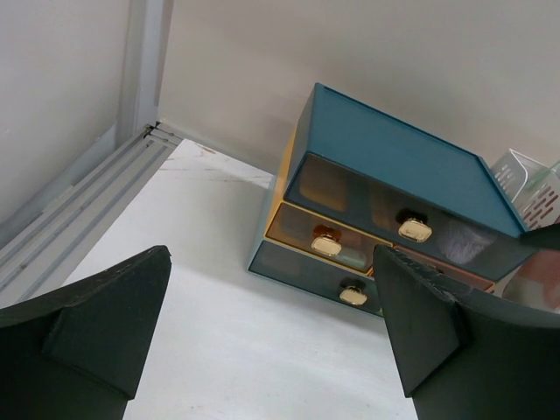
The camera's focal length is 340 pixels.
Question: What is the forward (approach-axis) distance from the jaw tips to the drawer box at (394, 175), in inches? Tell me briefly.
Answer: Around 8.7 inches to go.

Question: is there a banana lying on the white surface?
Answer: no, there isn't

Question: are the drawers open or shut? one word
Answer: shut

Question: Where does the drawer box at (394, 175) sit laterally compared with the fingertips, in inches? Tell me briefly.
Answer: Estimate: 5.7 inches to the right.

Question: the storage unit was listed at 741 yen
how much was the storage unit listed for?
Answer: it was listed at 741 yen.

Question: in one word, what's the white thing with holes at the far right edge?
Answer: basket

